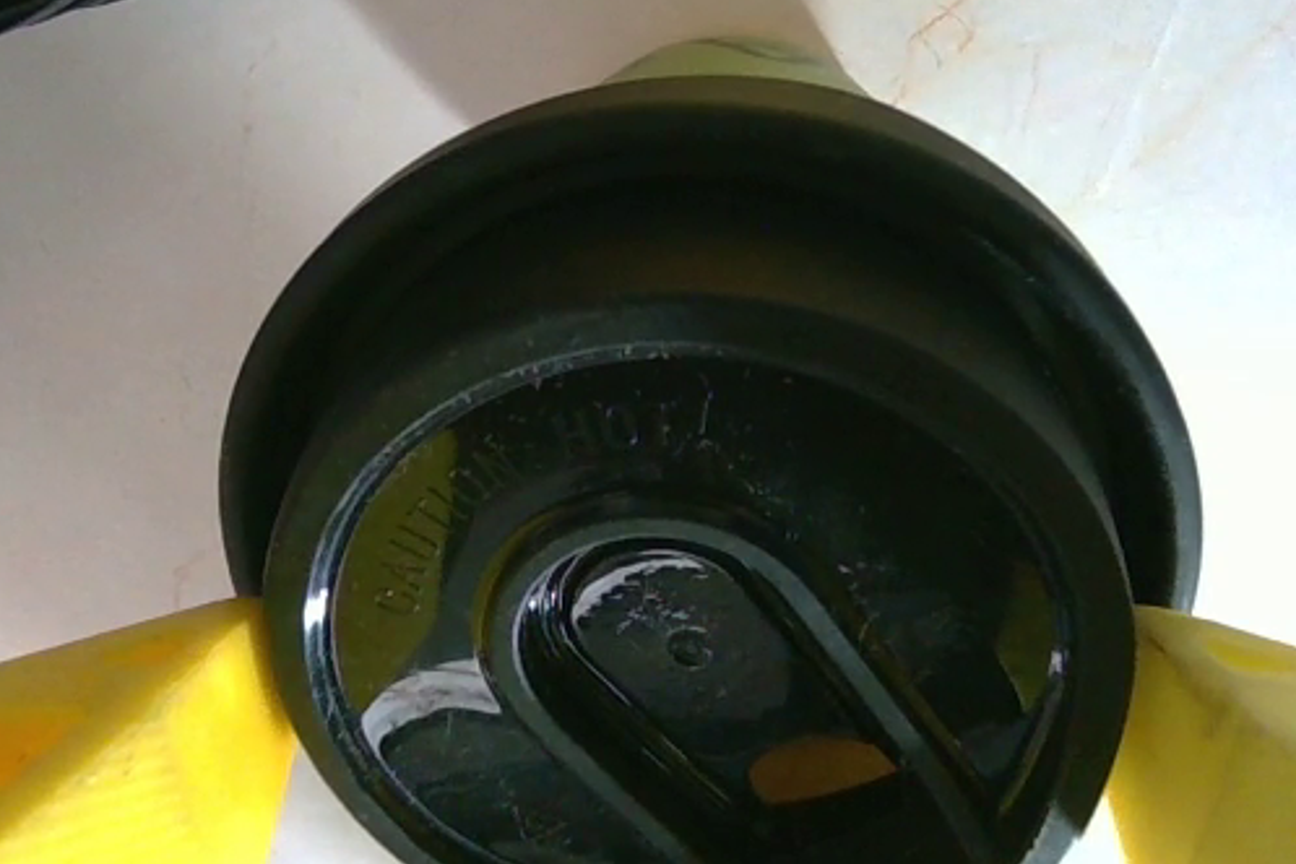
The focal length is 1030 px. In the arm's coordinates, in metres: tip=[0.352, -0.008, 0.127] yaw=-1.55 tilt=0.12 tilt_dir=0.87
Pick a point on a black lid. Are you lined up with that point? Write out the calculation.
Black lid: at (714, 456)
Going straight down, the gripper lands at: (696, 651)
Offset right in the image ~ 0.002 m
Offset up in the image ~ 0.025 m
Image right, in the arm's axes = (cos(yaw), sin(yaw)) = (cos(-1.55), sin(-1.55)) = (0.021, -1.000)
Image up, in the arm's axes = (-sin(yaw), cos(yaw)) = (1.000, 0.021)
Move = offset right * image right + offset up * image up = 0.002 * (0.021, -1.000) + 0.025 * (1.000, 0.021) = (0.025, -0.001) m
Goal = tip + move = (0.352, -0.008) + (0.025, -0.001) = (0.377, -0.009) m
Length of the move = sqrt(0.025**2 + (-0.001)**2) = 0.025 m
Lined up (within 0.02 m)? 0.025 >= 0.02, so no
